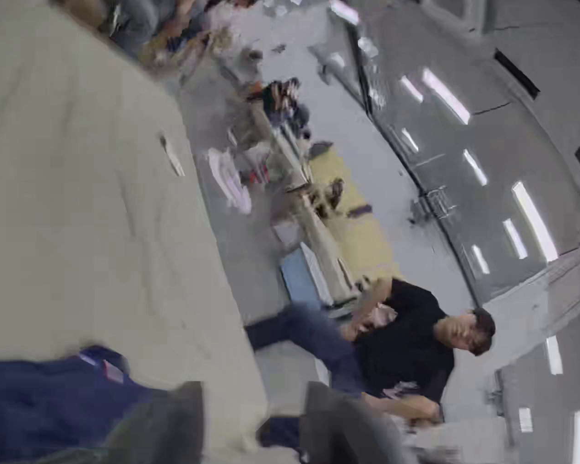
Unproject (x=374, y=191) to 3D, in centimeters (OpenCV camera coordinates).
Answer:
(263.2, -130.2, 783.6)

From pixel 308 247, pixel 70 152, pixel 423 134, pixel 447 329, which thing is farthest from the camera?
pixel 423 134

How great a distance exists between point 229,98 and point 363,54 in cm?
542.3

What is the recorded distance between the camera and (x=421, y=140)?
8.093 m

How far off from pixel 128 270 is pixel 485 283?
27.854 ft

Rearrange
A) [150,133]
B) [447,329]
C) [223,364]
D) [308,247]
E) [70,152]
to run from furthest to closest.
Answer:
[308,247], [447,329], [150,133], [223,364], [70,152]

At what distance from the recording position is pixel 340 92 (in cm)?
917.2

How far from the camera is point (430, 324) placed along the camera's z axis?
104.0cm

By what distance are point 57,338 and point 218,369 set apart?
0.327 metres

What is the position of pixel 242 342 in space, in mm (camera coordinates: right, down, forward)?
(-114, 273, 594)

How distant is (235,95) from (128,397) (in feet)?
21.784

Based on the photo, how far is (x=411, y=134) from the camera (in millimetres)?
8377

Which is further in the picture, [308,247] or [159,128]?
[308,247]

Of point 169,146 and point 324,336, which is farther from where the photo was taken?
point 324,336

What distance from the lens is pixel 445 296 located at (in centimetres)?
656.7

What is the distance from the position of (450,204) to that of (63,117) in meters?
9.239

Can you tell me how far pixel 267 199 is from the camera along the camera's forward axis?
3.785 metres

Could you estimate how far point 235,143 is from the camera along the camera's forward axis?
11.804 feet

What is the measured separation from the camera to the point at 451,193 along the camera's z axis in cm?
749.1

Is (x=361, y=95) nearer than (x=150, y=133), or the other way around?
(x=150, y=133)

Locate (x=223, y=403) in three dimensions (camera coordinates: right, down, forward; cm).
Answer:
(-12.3, 33.0, 41.6)

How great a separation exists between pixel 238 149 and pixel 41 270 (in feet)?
12.013

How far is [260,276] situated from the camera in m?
2.330
